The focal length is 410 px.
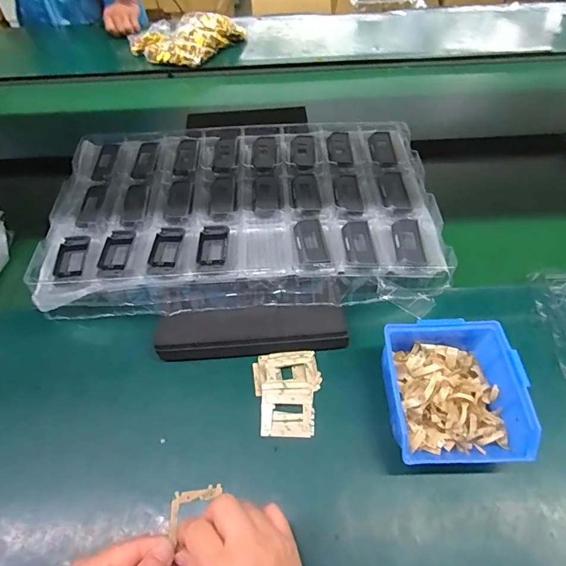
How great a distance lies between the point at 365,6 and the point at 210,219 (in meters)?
1.386

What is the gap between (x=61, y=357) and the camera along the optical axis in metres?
0.492

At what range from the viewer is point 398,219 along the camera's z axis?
0.542 m

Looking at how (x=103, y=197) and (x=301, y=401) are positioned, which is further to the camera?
(x=103, y=197)

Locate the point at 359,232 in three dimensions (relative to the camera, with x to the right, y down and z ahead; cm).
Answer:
(9.7, -6.5, 52.2)

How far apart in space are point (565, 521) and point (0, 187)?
86.8cm

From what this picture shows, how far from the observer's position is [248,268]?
1.619ft

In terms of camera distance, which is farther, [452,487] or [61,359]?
[61,359]

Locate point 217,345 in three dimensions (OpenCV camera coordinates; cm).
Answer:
(-7.5, 7.1, 46.6)

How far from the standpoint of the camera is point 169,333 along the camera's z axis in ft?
1.533

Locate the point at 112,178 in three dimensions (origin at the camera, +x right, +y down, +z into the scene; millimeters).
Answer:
(-246, -150, 588)

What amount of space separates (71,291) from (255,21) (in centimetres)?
95.6

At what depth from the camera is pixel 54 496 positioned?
0.407m

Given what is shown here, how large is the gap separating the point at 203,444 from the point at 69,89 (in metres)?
0.877

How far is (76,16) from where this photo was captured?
118.2cm

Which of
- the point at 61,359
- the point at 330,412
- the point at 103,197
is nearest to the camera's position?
the point at 330,412

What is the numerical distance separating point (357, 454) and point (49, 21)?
4.640 feet

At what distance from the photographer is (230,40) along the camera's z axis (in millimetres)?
1023

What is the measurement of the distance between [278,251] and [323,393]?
0.181m

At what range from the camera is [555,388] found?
447mm

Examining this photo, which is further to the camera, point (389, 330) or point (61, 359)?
point (61, 359)

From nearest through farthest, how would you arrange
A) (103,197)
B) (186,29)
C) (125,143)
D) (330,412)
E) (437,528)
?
(437,528)
(330,412)
(103,197)
(125,143)
(186,29)

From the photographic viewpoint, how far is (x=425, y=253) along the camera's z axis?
0.503 m
